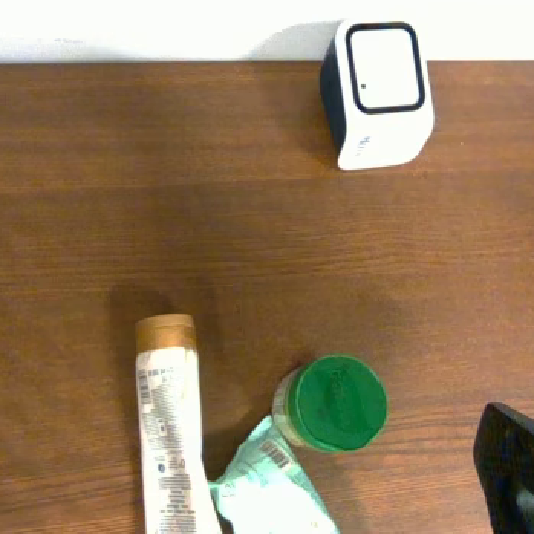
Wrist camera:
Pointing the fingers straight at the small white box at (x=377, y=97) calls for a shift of 5 inches right and 0 inches up.
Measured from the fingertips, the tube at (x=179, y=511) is 12 inches away.
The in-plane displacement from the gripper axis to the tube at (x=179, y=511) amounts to 2 inches left and 10 inches down.
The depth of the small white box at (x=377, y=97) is 18 inches.
